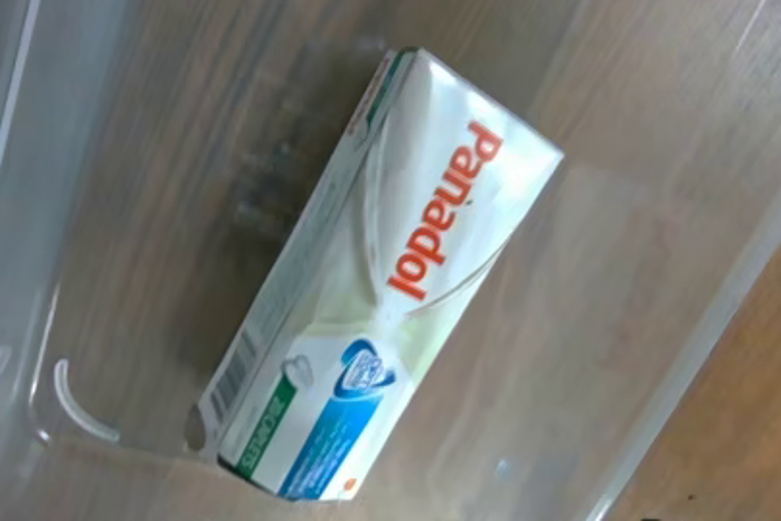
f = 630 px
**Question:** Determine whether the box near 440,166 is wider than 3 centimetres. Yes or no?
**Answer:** yes

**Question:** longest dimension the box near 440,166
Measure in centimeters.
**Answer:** 11.9

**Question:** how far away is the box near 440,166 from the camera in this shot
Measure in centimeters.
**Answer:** 15.7

